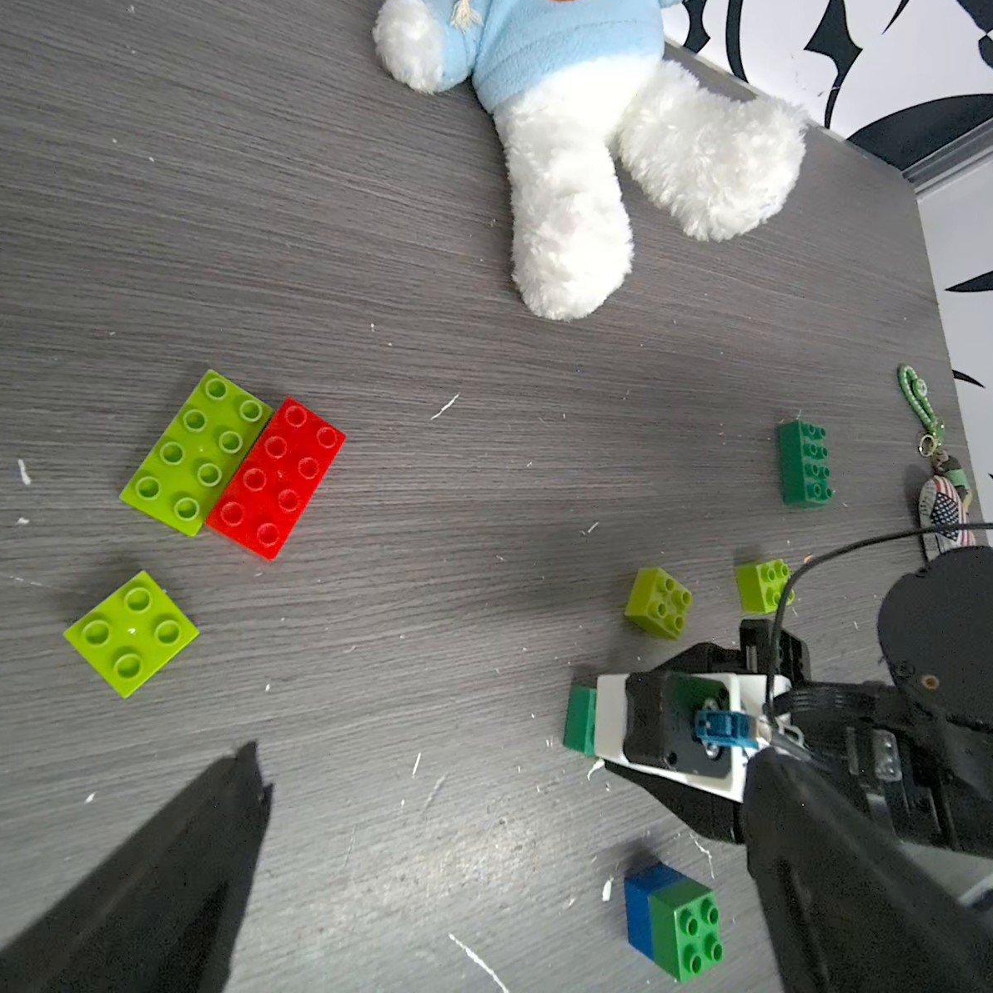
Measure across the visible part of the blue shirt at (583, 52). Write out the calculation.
Physical size ≈ 12.9 cm
Edges: (445, 52), (662, 52)
Size in pixels = 662 - 445 = 217 px
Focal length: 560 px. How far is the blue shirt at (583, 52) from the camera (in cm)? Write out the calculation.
Distance = focal length * physical size / size in pixels = 560 * 12.9 / 217 = 33.3 cm
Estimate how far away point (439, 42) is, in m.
0.31
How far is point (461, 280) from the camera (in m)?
0.34
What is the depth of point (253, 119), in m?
0.29
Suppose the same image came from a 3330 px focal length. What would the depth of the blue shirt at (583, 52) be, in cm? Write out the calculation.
Distance = focal length * physical size / size in pixels = 3330 * 12.9 / 217 = 198.0 cm
